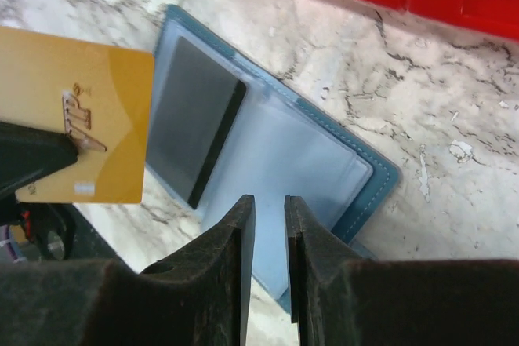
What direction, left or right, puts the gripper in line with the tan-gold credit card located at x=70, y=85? left
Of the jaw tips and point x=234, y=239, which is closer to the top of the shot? The jaw tips.
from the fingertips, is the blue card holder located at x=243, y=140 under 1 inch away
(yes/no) No.
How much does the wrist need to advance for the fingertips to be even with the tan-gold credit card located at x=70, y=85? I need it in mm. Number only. 21
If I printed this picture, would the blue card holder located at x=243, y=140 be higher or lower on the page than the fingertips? Higher.
